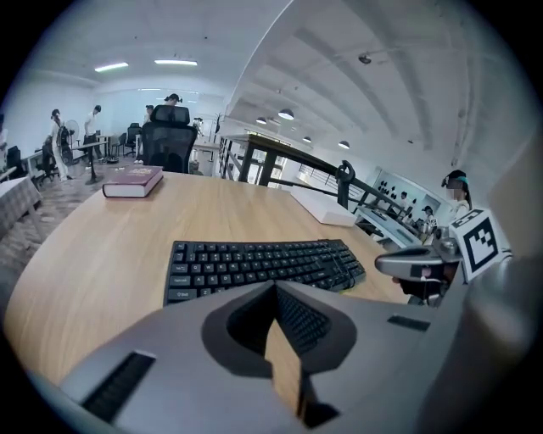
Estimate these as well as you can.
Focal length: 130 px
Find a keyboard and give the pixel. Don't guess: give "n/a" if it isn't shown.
[264, 264]
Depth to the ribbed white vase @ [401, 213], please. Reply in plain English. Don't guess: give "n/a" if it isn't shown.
n/a
